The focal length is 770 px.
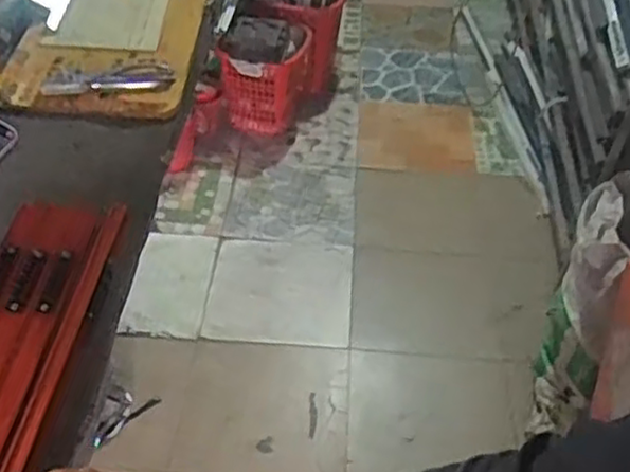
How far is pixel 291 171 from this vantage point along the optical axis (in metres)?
2.596

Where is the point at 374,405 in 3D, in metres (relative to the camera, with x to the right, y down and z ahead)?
(0.149, 0.430, 1.929)

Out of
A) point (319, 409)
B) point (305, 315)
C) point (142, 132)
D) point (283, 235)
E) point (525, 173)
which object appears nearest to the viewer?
point (142, 132)

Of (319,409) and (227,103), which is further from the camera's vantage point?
(227,103)

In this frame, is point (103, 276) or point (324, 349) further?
point (324, 349)

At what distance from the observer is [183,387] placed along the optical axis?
6.322 feet

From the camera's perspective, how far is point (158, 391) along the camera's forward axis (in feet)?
6.270

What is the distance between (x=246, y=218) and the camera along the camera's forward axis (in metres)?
2.421

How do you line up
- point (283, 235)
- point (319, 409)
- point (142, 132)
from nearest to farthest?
point (142, 132)
point (319, 409)
point (283, 235)

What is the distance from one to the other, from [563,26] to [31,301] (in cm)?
232.3

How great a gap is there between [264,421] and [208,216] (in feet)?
2.534

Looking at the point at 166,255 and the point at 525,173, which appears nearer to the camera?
the point at 166,255

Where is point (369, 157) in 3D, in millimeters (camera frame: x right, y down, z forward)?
(187, -274, 2699)

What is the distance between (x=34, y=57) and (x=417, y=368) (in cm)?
137.8

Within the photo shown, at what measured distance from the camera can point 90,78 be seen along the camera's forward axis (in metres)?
0.971

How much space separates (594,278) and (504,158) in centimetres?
127.4

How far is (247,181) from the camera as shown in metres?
2.533

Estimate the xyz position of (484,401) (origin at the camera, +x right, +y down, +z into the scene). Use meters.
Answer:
(0.451, 0.443, 2.044)

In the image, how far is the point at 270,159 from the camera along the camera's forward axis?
8.693 ft

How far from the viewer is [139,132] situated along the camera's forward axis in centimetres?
90.7

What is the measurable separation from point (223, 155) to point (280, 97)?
10.58 inches

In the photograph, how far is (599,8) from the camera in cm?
208.2

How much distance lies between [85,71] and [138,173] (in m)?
0.202
